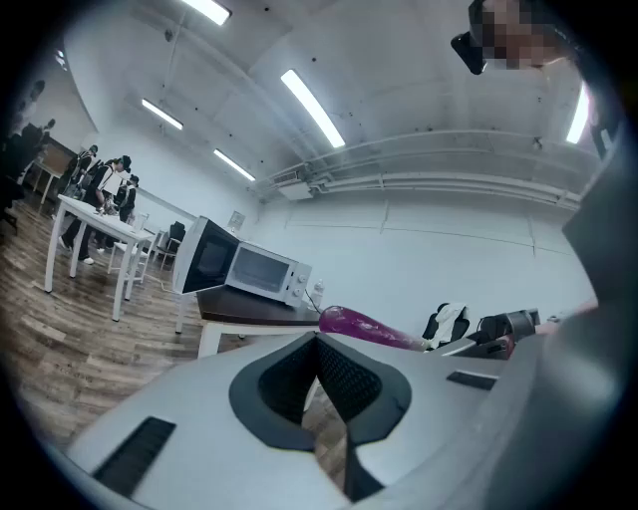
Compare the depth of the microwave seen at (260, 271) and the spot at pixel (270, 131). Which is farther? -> The spot at pixel (270, 131) is more distant.
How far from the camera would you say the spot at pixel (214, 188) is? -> I'd say 3.70 metres.
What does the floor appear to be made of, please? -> Wood or wood-look planks
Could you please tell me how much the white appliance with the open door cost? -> I'm sorry, but the photo doesn't show what it cost, so I can't tell.
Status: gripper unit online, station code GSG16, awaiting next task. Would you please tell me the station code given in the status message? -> The station code is GSG16.
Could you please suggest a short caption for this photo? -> Gripper view of a bright workspace
